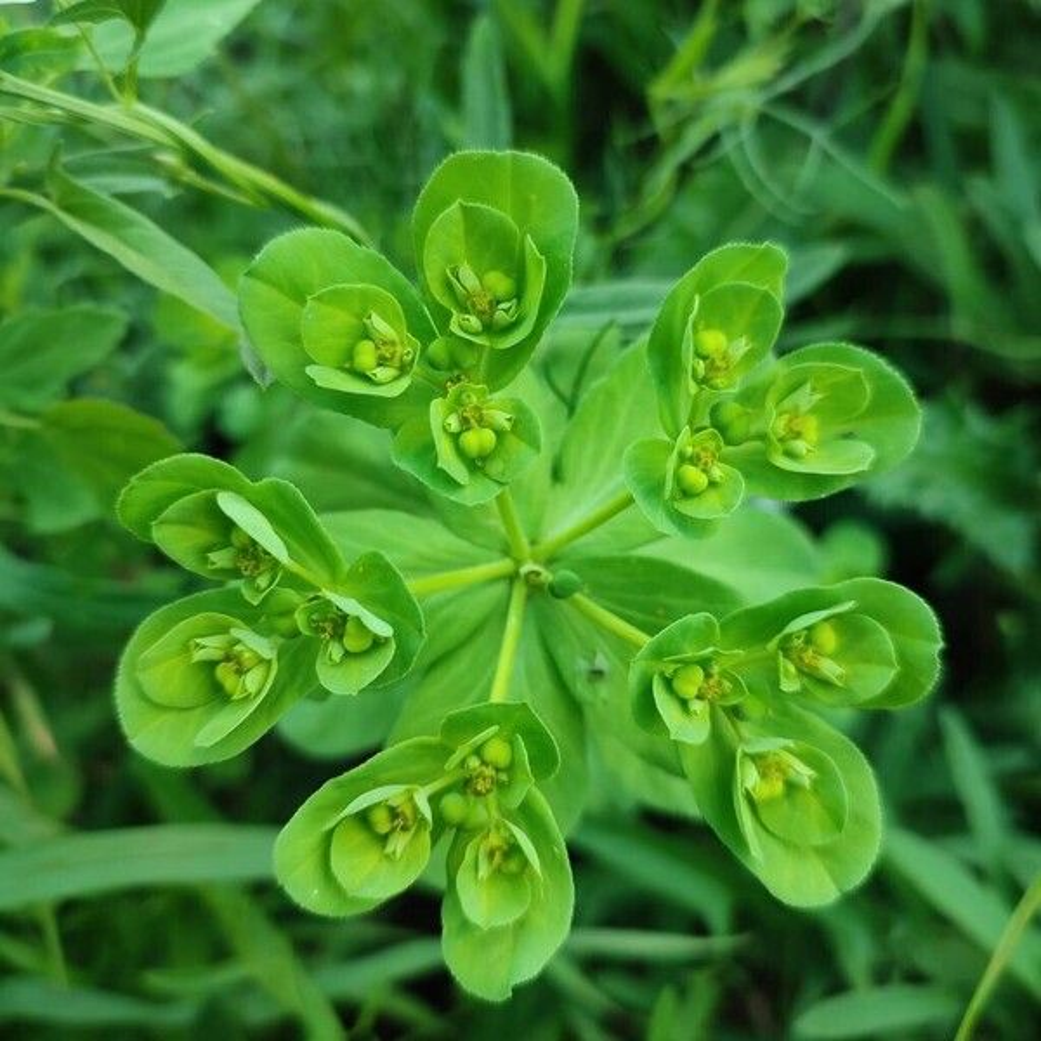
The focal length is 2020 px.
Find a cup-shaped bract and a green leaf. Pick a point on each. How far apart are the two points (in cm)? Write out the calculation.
Cup-shaped bract: pixel (497, 252), depth ≈ 12.4 cm
Green leaf: pixel (526, 212), depth ≈ 12.4 cm
Gap across the image ≈ 0.3 cm
Depth gap = 12.4 - 12.4 = 0.0 cm
Total distance = √(gap across the image² + depth gap²) = √(0.3² + 0.0²) = 0.3 cm
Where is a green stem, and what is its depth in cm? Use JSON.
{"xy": [509, 642], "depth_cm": 13.2}
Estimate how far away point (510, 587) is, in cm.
14.2
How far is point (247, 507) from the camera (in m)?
0.12
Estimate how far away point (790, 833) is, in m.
0.13
